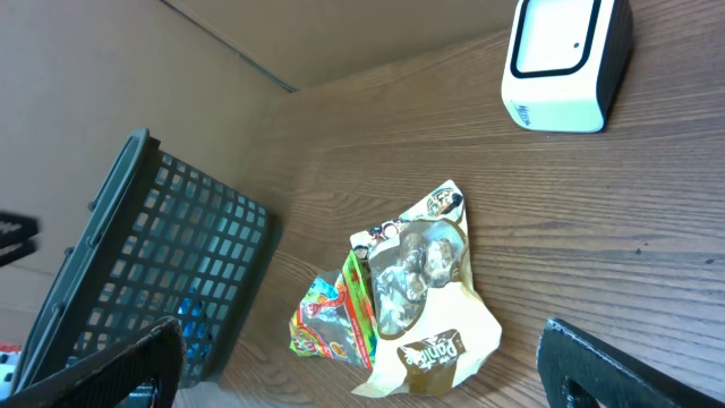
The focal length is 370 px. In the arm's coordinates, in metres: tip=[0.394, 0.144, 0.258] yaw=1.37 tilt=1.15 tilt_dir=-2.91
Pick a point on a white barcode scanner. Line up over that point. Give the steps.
White barcode scanner: at (570, 44)
Spot straight below the gripper: (617, 396)
Error right in the image ≈ 0.065 m (as if seen from straight overhead; perspective puts the point's pixel left of the landing spot)
Error up in the image ≈ 0.264 m
Image right, in the arm's axes = (cos(yaw), sin(yaw)) = (cos(1.37), sin(1.37)) = (0.199, 0.980)
Image up, in the arm's axes = (-sin(yaw), cos(yaw)) = (-0.980, 0.199)
Move = error right × image right + error up × image up = 0.065 × (0.199, 0.980) + 0.264 × (-0.980, 0.199) = (-0.246, 0.116) m
New position = tip + move = (0.394, 0.144) + (-0.246, 0.116) = (0.148, 0.260) m
Distance to move = √((-0.246)² + 0.116²) = 0.272 m
Lined up already (within 0.02 m)? 0.272 ≥ 0.02, so no
